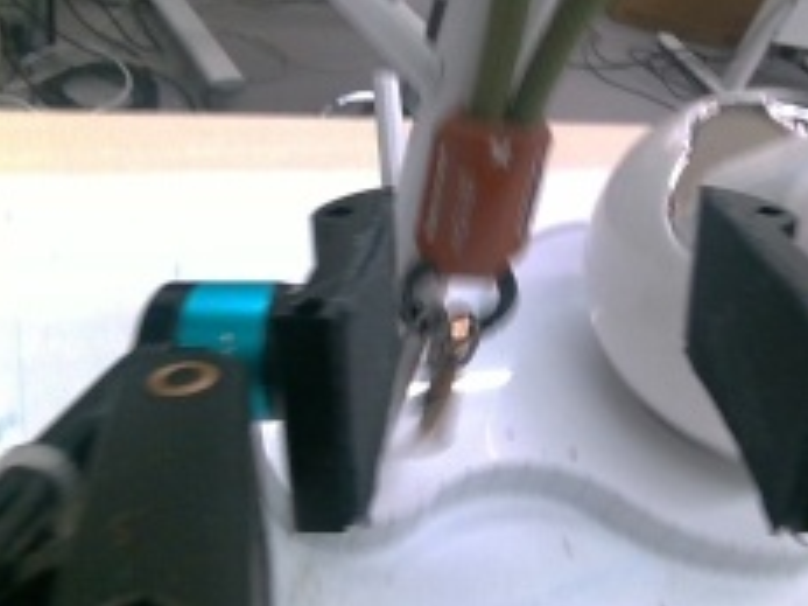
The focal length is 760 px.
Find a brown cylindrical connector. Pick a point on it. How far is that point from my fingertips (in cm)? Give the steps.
Where the fingertips would meet: pixel (544, 295), depth ≈ 11.4 cm
Brown cylindrical connector: pixel (480, 197), depth ≈ 14.0 cm
Forward = object depth - fingertip depth = 14.0 - 11.4 = 2.6 cm
Right of the fingertips ≈ -0.9 cm
Down from the fingertips ≈ -1.6 cm
Total distance = sqrt(forward^2 + right^2 + down^2) = sqrt(2.6^2 + (-0.9)^2 + (-1.6)^2) = 3.2 cm
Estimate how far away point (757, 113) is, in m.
0.256
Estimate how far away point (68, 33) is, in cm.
156.1
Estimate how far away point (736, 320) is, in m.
0.098
